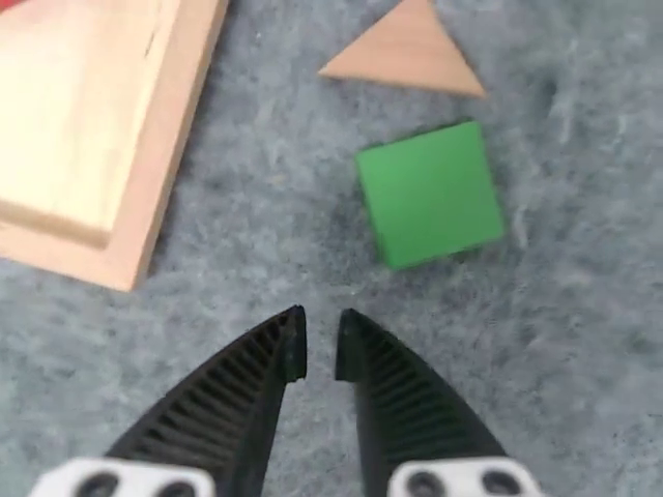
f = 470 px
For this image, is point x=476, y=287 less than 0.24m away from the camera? yes
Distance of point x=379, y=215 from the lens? roughly 0.133m
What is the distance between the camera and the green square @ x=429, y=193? roughly 0.133m
